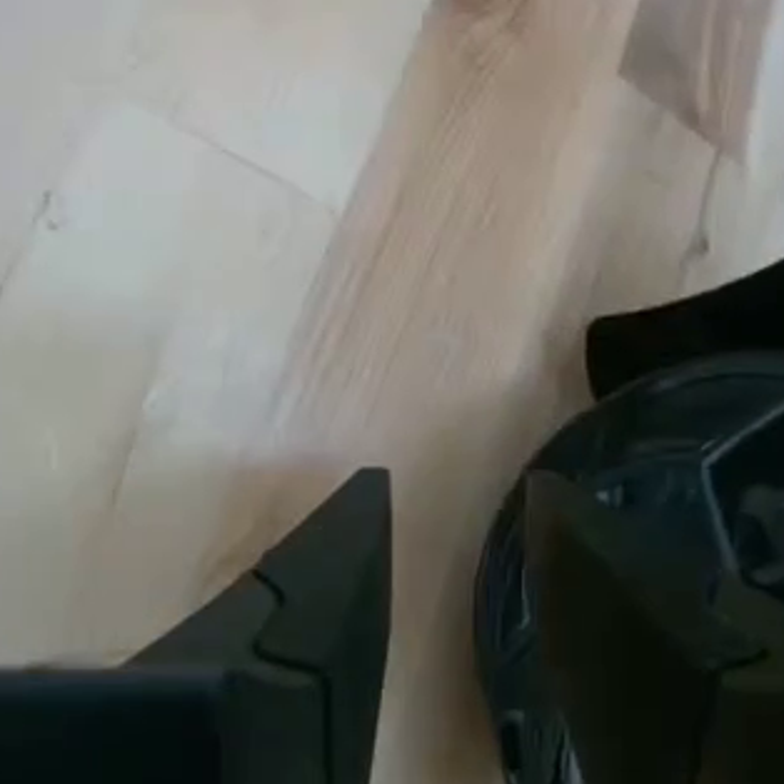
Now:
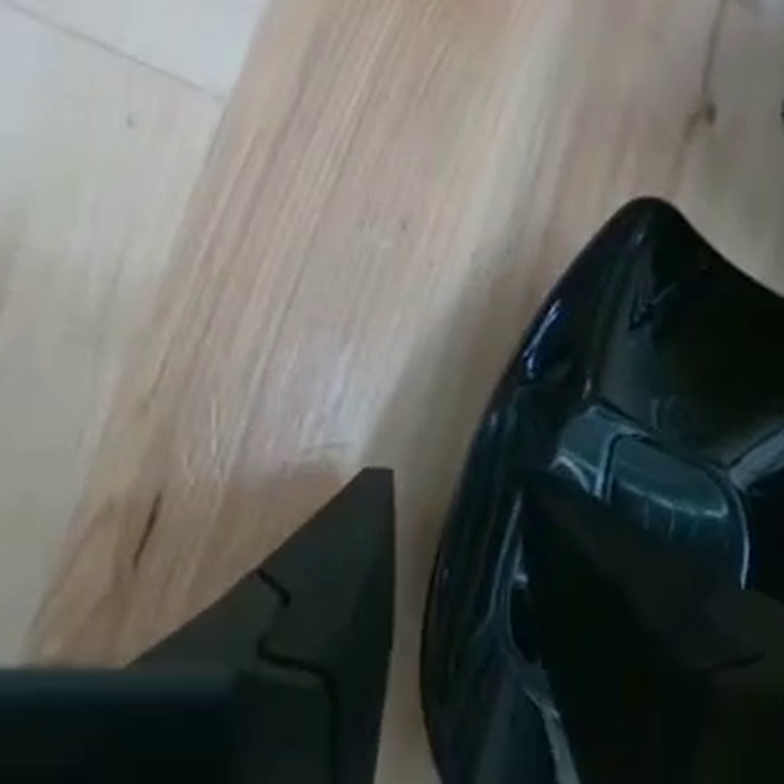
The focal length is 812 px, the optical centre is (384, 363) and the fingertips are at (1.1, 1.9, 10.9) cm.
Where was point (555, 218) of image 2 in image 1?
[583, 328]
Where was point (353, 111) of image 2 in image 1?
[437, 230]
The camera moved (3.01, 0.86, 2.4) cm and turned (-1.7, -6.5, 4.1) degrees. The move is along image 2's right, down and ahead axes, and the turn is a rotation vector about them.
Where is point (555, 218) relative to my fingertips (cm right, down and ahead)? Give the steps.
Match in image 1: (583, 328)
Lens distortion: small
With the camera's turn undone = (583, 328) rotated by (1.7, 6.5, -4.1) degrees = (680, 284)
Disparity in x = 680 − 555 = 125 px
Pixels from centre = 680 − 384 = 296 px
Depth = (focal length × move right − pixels from centre × move ahead) / disparity = (812 × 3.01 − 296 × 2.4) / 125 = (2444.12 − 710.4) / 125 = 1733.72 / 125 = 13.9 cm
Right of the camera = (x − centre x) × depth / focal length = (555 − 384) × 13.9 / 812 = 2.9 cm
Down from the camera = (y − centre y) × depth / focal length = (218 − 363) × 13.9 / 812 = -2.5 cm
From the fingertips = (right, down, depth) − fingertips = (2.9, -2.5, 13.9) − (1.1, 1.9, 10.9) = (1.8, -4.4, 3.0) cm
Is that point where the fingertips would close? no
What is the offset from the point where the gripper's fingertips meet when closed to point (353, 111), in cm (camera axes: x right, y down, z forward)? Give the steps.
Match in image 1: (437, 230)
Lens distortion: small
With the camera's turn undone = (437, 230) rotated by (1.7, 6.5, -4.1) degrees = (520, 196)
Disparity in x = 520 − 353 = 167 px
Pixels from centre = 520 − 384 = 136 px
Depth = (focal length × move right − pixels from centre × move ahead) / disparity = (812 × 3.01 − 136 × 2.4) / 167 = (2444.12 − 326.4) / 167 = 2117.72 / 167 = 12.7 cm
Right of the camera = (x − centre x) × depth / focal length = (353 − 384) × 12.7 / 812 = -0.5 cm
Down from the camera = (y − centre y) × depth / focal length = (111 − 363) × 12.7 / 812 = -3.9 cm
From the fingertips = (right, down, depth) − fingertips = (-0.5, -3.9, 12.7) − (1.1, 1.9, 10.9) = (-1.6, -5.8, 1.8) cm
Is that point where the fingertips would close? no
